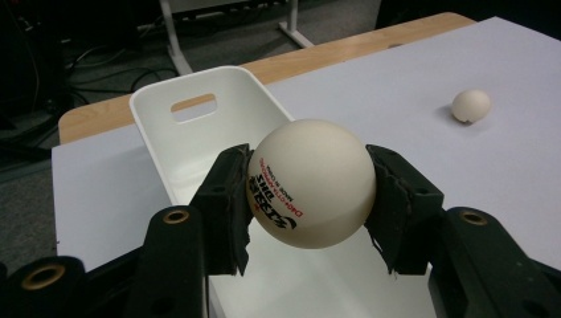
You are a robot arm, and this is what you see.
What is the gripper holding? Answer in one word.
Ball

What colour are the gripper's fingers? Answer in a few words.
Black

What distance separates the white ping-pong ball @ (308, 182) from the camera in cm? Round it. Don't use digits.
Eight centimetres.

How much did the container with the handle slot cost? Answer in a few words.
Can't tell from the photo

